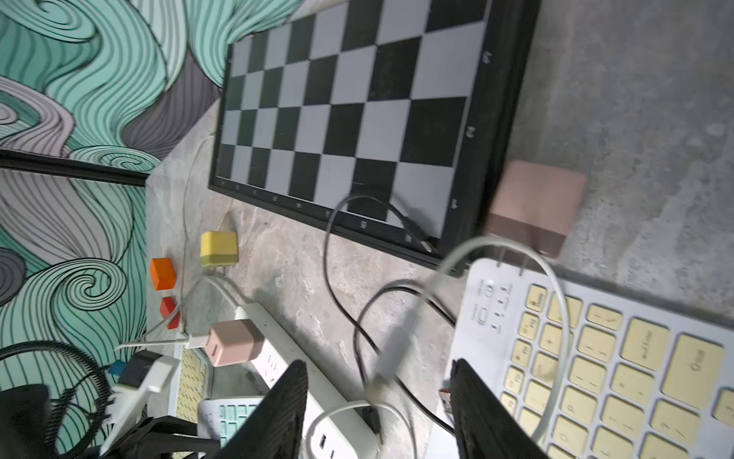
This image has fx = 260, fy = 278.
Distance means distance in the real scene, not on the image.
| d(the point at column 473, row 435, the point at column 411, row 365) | 5.6 in. |
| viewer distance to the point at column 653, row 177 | 5.4 in. |
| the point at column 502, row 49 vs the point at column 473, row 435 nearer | The point at column 473, row 435. |
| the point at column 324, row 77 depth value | 8.8 in. |
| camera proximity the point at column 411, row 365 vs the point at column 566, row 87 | The point at column 566, row 87. |
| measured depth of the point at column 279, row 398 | 3.0 in. |
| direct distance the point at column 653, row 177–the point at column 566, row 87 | 2.6 in. |
